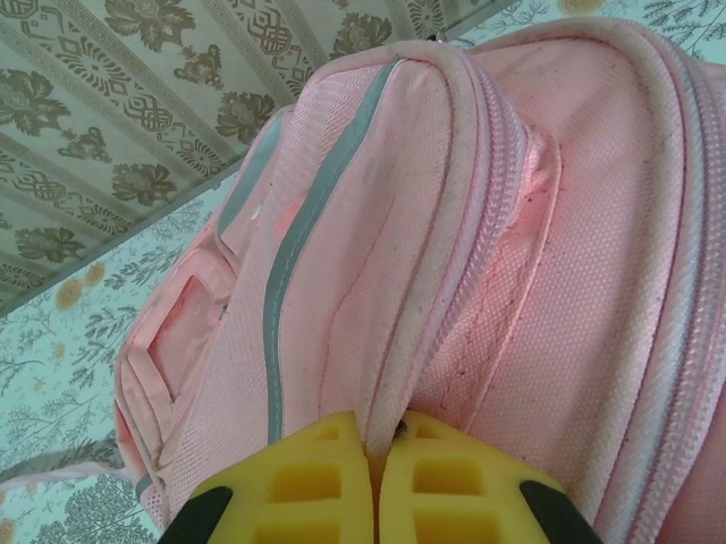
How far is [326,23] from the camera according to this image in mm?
414

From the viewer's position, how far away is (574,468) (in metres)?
0.08

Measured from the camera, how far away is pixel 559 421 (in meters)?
0.08

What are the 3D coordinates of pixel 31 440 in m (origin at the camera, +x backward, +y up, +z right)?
(-0.448, -0.172, -0.344)

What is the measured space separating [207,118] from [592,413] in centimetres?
46.4

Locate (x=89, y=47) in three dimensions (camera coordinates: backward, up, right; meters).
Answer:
(-0.360, 0.186, -0.229)

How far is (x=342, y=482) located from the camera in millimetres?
65

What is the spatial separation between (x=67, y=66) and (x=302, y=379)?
0.40 metres

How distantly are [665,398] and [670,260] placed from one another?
2.6cm

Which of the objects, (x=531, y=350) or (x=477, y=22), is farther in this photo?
(x=477, y=22)

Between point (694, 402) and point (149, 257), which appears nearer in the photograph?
point (694, 402)

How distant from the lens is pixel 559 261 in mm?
91

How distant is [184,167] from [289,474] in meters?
0.49

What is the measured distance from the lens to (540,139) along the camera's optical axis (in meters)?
0.10

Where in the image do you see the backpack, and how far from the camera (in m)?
(477,227), 0.086 m

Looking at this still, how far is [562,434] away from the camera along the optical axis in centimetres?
8.3

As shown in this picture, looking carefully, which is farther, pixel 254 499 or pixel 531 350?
pixel 531 350

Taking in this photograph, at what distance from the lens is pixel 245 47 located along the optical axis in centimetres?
40.6
